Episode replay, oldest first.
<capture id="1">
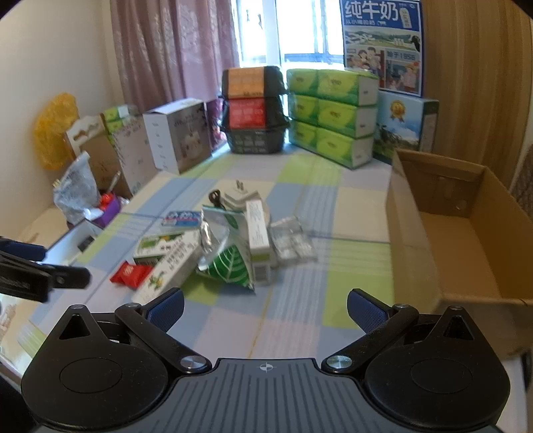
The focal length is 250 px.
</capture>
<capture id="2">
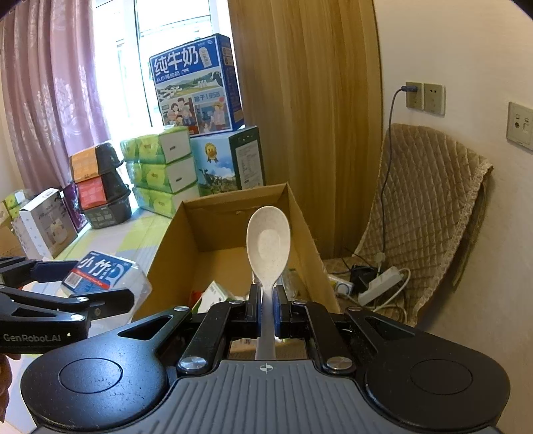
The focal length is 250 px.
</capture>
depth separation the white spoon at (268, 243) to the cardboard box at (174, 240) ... 23 centimetres
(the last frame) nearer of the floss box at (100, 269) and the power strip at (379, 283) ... The floss box
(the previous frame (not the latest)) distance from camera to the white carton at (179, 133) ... 60 centimetres
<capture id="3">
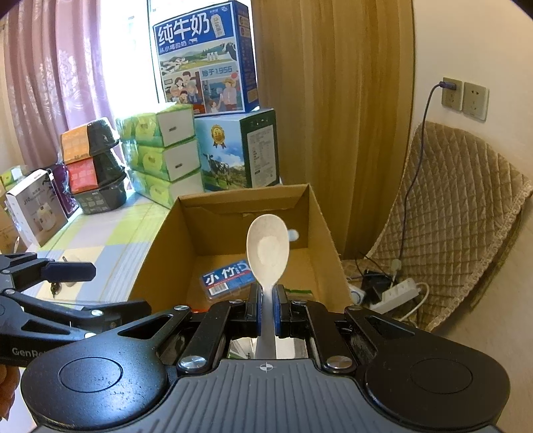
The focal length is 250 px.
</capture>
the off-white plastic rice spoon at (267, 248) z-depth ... 17 centimetres
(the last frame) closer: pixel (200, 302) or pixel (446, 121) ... Pixel (200, 302)
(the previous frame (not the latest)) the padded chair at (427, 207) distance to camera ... 58 centimetres
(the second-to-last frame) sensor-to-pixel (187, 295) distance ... 41 centimetres
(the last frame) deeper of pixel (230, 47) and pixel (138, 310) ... Pixel (230, 47)
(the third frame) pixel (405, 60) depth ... 55 centimetres
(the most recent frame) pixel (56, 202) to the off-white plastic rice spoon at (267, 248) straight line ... 75 centimetres
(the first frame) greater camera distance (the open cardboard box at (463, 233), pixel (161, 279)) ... The open cardboard box at (463, 233)
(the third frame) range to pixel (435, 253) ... 56 centimetres
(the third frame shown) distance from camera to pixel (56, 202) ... 56 centimetres
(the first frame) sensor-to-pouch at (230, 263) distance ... 35 centimetres
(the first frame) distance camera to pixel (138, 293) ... 31 centimetres
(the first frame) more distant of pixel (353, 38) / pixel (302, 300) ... Pixel (353, 38)
